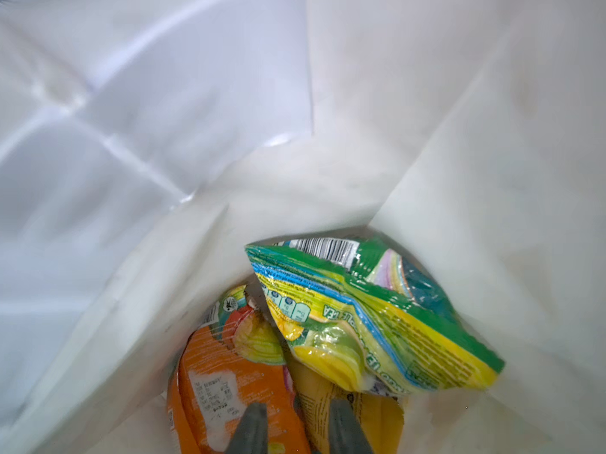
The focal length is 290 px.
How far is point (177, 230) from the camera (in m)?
0.08
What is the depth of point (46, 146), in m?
0.05
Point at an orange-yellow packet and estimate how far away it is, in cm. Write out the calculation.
Position in the image: (232, 371)
Endpoints: (168, 414), (291, 381)
Size in pixels = sqrt((291 - 168)^2 + (414 - 381)^2) = 127 px
True size ≈ 8.7 cm
Depth = focal length * true size / size in pixels = 290 * 8.7 / 127 = 19.9 cm
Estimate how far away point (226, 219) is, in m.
0.10
